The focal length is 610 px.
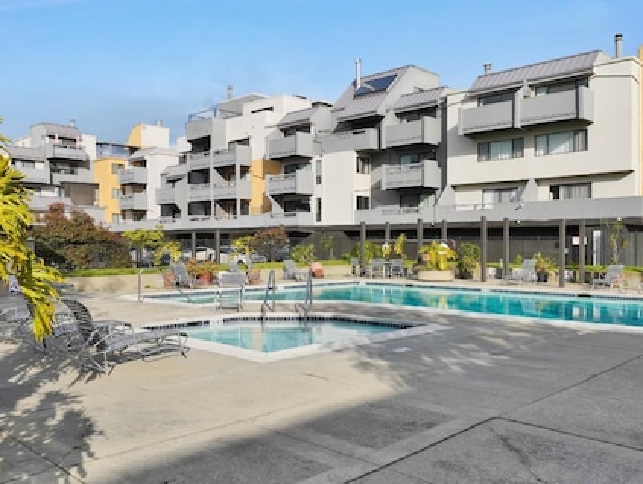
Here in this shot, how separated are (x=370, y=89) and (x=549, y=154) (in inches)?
641

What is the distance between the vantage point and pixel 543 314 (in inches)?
647

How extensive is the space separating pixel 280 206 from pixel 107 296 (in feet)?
97.2

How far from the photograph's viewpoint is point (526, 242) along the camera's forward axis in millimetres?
29265

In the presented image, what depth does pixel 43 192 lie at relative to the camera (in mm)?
60964

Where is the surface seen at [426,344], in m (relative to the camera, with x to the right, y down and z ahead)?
(1.84, 1.80, 10.57)

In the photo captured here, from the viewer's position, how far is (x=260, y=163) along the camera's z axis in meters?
50.8

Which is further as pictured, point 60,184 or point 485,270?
point 60,184

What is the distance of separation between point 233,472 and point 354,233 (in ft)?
117

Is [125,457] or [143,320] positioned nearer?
[125,457]

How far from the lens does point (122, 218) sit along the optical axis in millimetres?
65399

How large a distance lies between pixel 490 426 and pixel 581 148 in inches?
1203

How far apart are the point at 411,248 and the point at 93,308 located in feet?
64.8

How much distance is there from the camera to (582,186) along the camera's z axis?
3306 centimetres

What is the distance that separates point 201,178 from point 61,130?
19504mm

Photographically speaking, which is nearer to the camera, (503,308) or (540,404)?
(540,404)

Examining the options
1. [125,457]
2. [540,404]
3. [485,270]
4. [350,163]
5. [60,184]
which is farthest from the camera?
[60,184]

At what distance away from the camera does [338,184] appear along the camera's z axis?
4419cm

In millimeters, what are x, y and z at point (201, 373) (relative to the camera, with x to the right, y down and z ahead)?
(-1642, 1803, 8294)

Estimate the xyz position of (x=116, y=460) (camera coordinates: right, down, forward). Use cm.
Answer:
(-170, 181, 502)

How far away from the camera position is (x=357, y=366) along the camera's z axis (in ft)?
28.7

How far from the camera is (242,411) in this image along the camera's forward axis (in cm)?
641

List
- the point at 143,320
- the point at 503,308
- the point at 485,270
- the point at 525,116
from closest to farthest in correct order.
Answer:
the point at 143,320 < the point at 503,308 < the point at 485,270 < the point at 525,116
